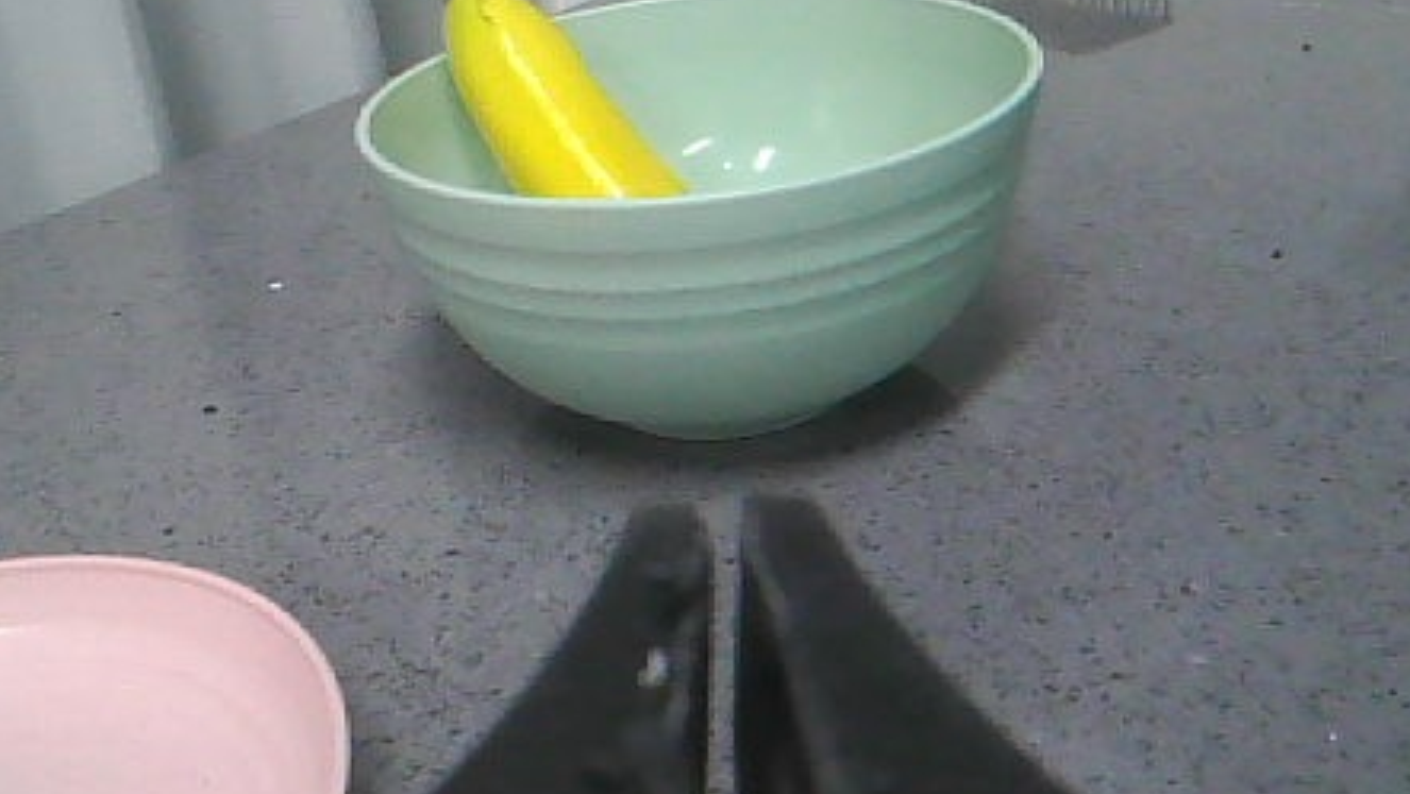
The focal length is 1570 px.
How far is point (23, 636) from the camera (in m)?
0.38
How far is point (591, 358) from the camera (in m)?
0.39
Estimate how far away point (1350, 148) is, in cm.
62.8
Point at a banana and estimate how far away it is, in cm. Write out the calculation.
Position in the image: (556, 132)
Edge pixels: (489, 146), (588, 71)
Size in the image = √((588 - 489)² + (146 - 71)²) = 124 px
Physical size ≈ 4.0 cm
Distance = focal length · physical size / size in the image = 1570 · 4.0 / 124 = 50.6 cm
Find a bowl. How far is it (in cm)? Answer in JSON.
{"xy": [840, 129], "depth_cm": 53.4}
